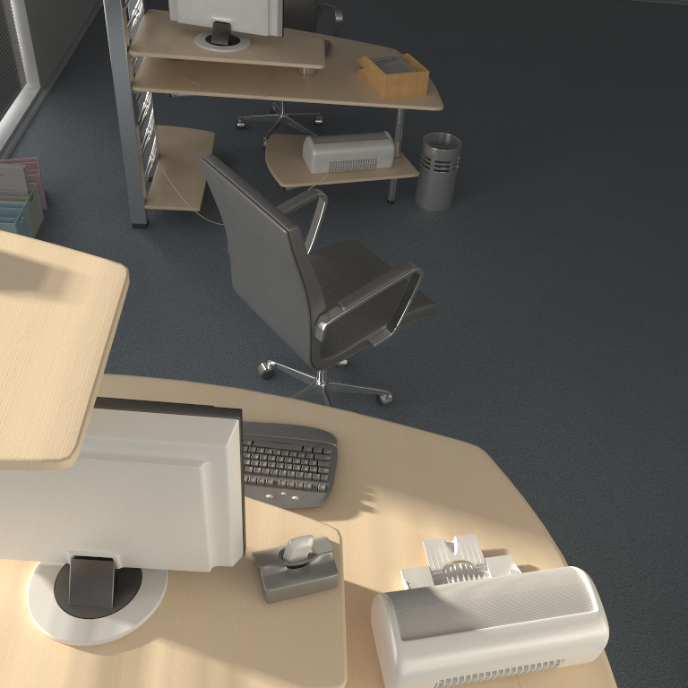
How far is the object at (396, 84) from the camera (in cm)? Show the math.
Edges: (357, 73), (429, 75)
True size ≈ 34.2 cm
Size in the image = √((429 - 357)² + (75 - 73)²) = 72 px
Focal length ≈ 790 px
Distance = focal length · true size / size in the image = 790 · 34.2 / 72 = 375.3 cm
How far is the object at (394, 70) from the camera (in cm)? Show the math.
Edges: (364, 67), (429, 71)
True size ≈ 30.7 cm
Size in the image = √((429 - 364)² + (71 - 67)²) = 65 px
Distance = focal length · true size / size in the image = 790 · 30.7 / 65 = 373.1 cm
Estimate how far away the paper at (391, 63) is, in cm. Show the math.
Edges: (371, 57), (415, 71)
True size ≈ 21.9 cm
Size in the image = √((415 - 371)² + (71 - 57)²) = 46 px
Distance = focal length · true size / size in the image = 790 · 21.9 / 46 = 376.1 cm
